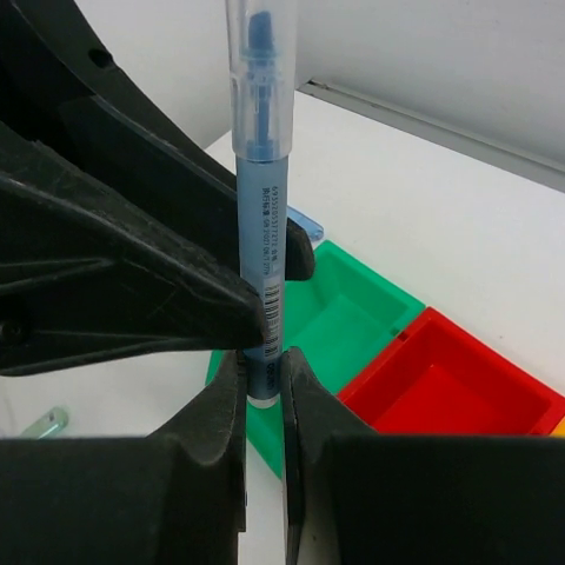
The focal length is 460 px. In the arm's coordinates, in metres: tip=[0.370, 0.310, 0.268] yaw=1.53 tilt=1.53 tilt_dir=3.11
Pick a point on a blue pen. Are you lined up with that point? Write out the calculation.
Blue pen: at (258, 236)
Spot straight below the gripper: (265, 358)
Offset right in the image ≈ 0.015 m
Offset up in the image ≈ -0.002 m
Image right, in the arm's axes = (cos(yaw), sin(yaw)) = (cos(1.53), sin(1.53)) = (0.041, 0.999)
Image up, in the arm's axes = (-sin(yaw), cos(yaw)) = (-0.999, 0.041)
Move = offset right · image right + offset up · image up = 0.015 · (0.041, 0.999) + (-0.002) · (-0.999, 0.041) = (0.003, 0.015) m
Goal = tip + move = (0.370, 0.310) + (0.003, 0.015) = (0.373, 0.325) m
Length of the move = √(0.003² + 0.015²) = 0.015 m
Lined up (within 0.02 m)? 0.015 < 0.02, so yes
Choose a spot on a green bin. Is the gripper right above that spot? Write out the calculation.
Green bin: at (360, 311)
Spot straight below the gripper: (265, 358)
Offset right in the image ≈ 0.016 m
Offset up in the image ≈ 0.203 m
Image right, in the arm's axes = (cos(yaw), sin(yaw)) = (cos(1.53), sin(1.53)) = (0.041, 0.999)
Image up, in the arm's axes = (-sin(yaw), cos(yaw)) = (-0.999, 0.041)
Move = offset right · image right + offset up · image up = 0.016 · (0.041, 0.999) + 0.203 · (-0.999, 0.041) = (-0.202, 0.024) m
Goal = tip + move = (0.370, 0.310) + (-0.202, 0.024) = (0.168, 0.334) m
Length of the move = √((-0.202)² + 0.024²) = 0.203 m
Lined up (within 0.02 m)? 0.203 ≥ 0.02, so no
